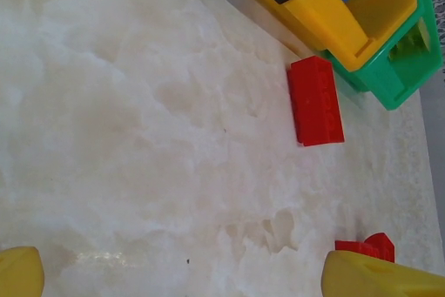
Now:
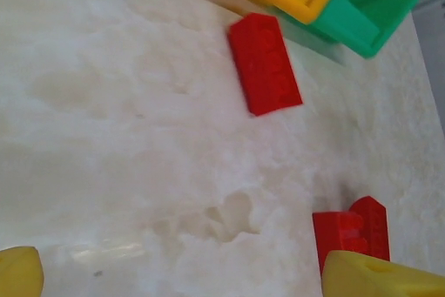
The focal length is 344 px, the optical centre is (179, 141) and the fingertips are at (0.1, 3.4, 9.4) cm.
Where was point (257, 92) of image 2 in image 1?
[309, 125]
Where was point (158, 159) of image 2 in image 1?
[234, 170]
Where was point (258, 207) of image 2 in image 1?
[298, 227]
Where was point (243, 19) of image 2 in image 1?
[303, 59]
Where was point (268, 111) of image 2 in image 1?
[317, 144]
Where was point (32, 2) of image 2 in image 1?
[161, 19]
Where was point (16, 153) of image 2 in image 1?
[142, 145]
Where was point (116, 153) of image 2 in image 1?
[207, 159]
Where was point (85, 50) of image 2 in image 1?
[193, 65]
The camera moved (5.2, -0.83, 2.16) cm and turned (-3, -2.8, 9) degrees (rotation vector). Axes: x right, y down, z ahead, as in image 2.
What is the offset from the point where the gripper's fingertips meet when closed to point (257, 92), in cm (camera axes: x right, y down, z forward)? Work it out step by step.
In image 1: (309, 125)
Lens distortion: small
With the camera's turn undone = (309, 125) rotated by (3, 2.8, -9) degrees = (324, 84)
Disparity in x = 324 - 257 = 67 px
Pixels from centre = 324 - 179 = 145 px
Depth = (focal length × move right - pixels from centre × move ahead) / disparity = (344 × 5.2 - 145 × 2.16) / 67 = (1788.8 - 313.2) / 67 = 1475.6 / 67 = 22.0 cm
Right of the camera = (x - centre x) × depth / focal length = (257 - 179) × 22.0 / 344 = 5.0 cm
Down from the camera = (y - centre y) × depth / focal length = (92 - 141) × 22.0 / 344 = -3.1 cm
From the fingertips = (right, down, depth) - fingertips = (5.0, -3.1, 22.0) - (0.1, 3.4, 9.4) = (4.9, -6.5, 12.6) cm
Between the fingers? no
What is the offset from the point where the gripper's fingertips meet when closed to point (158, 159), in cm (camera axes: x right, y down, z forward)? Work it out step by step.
In image 1: (234, 170)
Lens distortion: small
With the camera's turn undone = (234, 170) rotated by (3, 2.8, -9) degrees = (254, 142)
Disparity in x = 254 - 158 = 96 px
Pixels from centre = 254 - 179 = 75 px
Depth = (focal length × move right - pixels from centre × move ahead) / disparity = (344 × 5.2 - 75 × 2.16) / 96 = (1788.8 - 162) / 96 = 1626.8 / 96 = 16.9 cm
Right of the camera = (x - centre x) × depth / focal length = (158 - 179) × 16.9 / 344 = -1.0 cm
Down from the camera = (y - centre y) × depth / focal length = (159 - 141) × 16.9 / 344 = 0.9 cm
From the fingertips = (right, down, depth) - fingertips = (-1.0, 0.9, 16.9) - (0.1, 3.4, 9.4) = (-1.1, -2.5, 7.5) cm
Between the fingers? no
